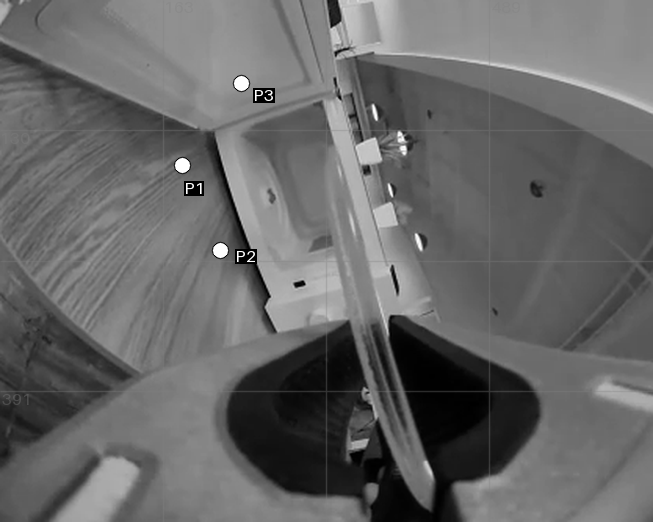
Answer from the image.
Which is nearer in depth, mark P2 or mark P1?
Mark P1.

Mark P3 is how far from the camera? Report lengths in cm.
26.3 cm.

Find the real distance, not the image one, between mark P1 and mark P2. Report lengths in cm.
14.4 cm.

